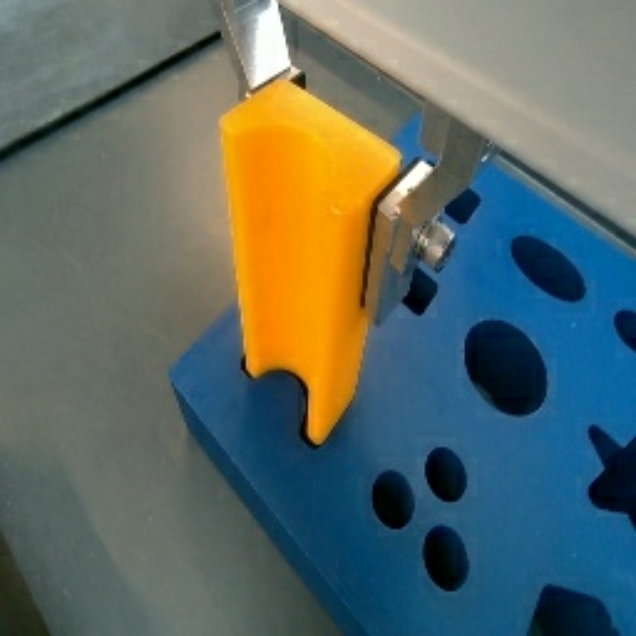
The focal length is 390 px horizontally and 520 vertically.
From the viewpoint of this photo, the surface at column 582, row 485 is 17.3 cm away.
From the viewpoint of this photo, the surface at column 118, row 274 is 27.1 cm away.
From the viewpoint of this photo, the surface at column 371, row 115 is 36.9 cm away.
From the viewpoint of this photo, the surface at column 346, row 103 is 37.5 cm away.
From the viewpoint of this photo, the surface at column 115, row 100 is 35.6 cm away.
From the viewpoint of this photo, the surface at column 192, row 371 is 18.6 cm away.
